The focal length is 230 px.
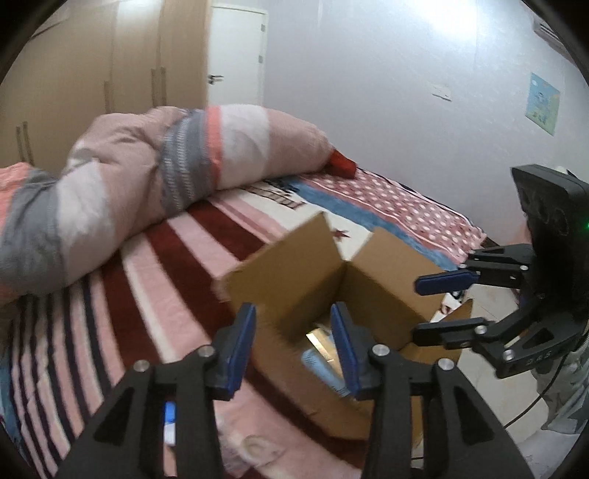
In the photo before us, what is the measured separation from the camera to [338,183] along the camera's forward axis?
73.4 cm

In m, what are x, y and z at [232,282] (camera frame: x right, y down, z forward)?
(-0.052, 0.028, 0.189)

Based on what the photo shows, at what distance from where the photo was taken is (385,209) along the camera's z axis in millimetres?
610

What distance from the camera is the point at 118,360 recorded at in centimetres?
24.9

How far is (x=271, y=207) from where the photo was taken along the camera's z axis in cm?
59.0

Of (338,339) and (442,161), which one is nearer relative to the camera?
(338,339)

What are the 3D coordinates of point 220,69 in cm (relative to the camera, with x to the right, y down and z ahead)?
(-83.9, -206.4, 188.2)

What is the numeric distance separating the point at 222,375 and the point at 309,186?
0.681 meters

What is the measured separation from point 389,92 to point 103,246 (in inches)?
83.01

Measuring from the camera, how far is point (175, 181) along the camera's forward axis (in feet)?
1.645

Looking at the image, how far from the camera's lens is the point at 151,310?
0.332 meters

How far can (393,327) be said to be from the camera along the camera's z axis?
0.270 metres

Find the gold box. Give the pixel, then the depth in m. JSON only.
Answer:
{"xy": [318, 340], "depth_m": 0.284}

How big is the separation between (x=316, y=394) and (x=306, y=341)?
0.146 m

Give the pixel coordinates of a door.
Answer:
(235, 55)

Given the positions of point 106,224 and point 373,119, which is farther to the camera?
point 373,119

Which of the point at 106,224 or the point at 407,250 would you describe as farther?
the point at 106,224

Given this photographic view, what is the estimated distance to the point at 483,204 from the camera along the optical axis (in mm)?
1309

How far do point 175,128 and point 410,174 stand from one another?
1843 mm
